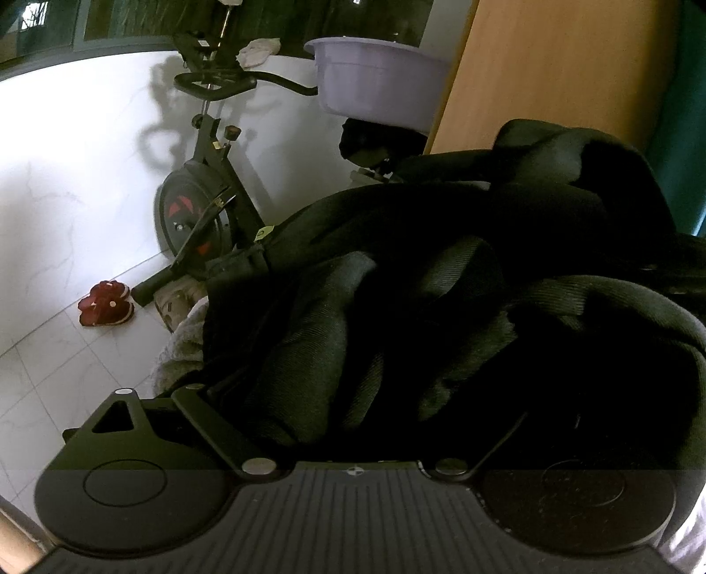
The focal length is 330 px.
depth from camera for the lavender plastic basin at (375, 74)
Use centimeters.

Looks like 55.9 centimeters.

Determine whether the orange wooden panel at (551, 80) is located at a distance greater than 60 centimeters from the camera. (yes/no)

No.

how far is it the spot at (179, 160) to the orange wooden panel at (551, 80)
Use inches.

roughly 55.7 inches

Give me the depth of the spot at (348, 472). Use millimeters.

The depth is 60 millimeters.

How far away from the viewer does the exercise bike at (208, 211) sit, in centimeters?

Roughly 100.9 centimeters from the viewpoint.

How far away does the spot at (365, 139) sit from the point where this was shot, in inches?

27.9 inches.

